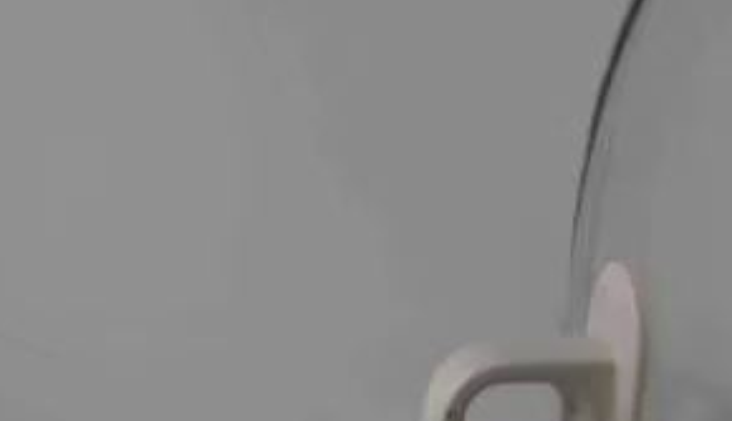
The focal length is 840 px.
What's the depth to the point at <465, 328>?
Measured from the camera, the point at <465, 328> is 66 centimetres away.
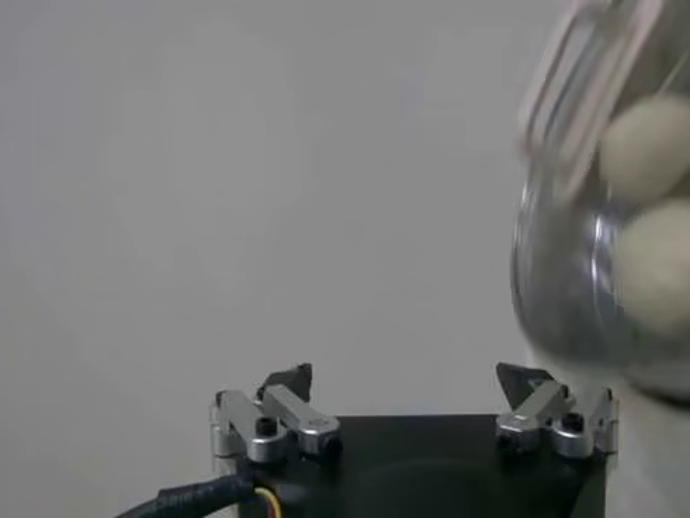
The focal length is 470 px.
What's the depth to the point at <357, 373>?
Measured from the camera, the point at <357, 373> is 61 centimetres away.
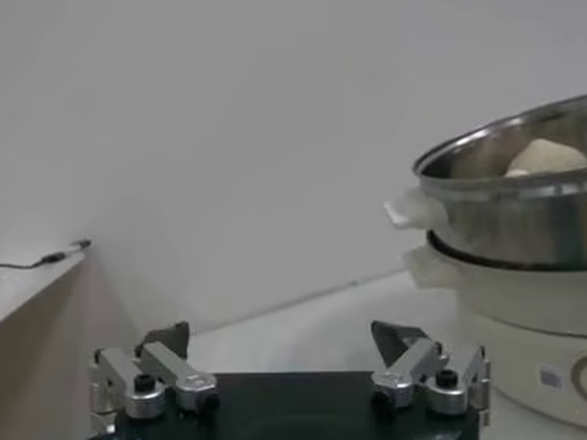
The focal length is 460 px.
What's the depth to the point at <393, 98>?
Measured from the camera, the point at <393, 98> is 74 centimetres away.
